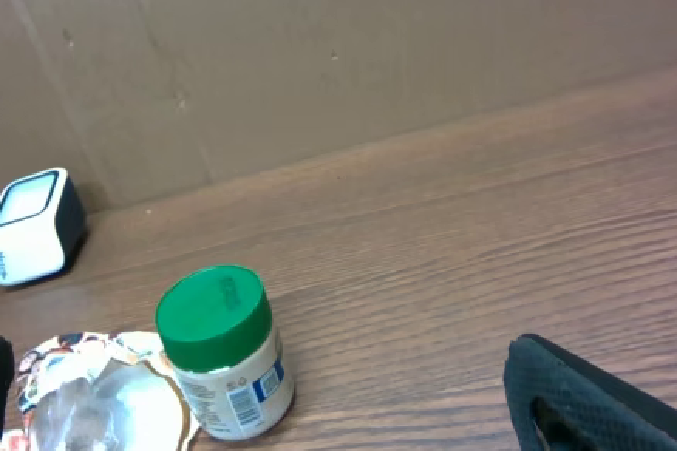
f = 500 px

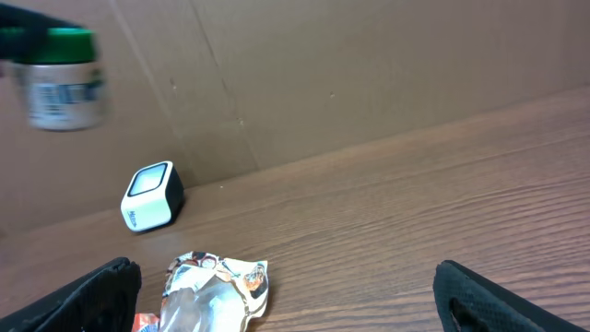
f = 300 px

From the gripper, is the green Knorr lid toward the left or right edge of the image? left
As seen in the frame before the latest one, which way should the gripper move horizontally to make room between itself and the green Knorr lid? right
